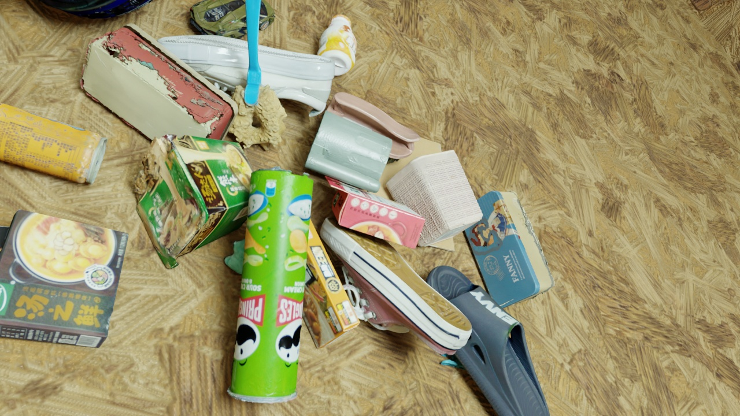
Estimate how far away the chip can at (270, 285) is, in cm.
56.2
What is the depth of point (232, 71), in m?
0.70
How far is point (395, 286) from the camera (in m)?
0.62
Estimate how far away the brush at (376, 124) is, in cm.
79.9
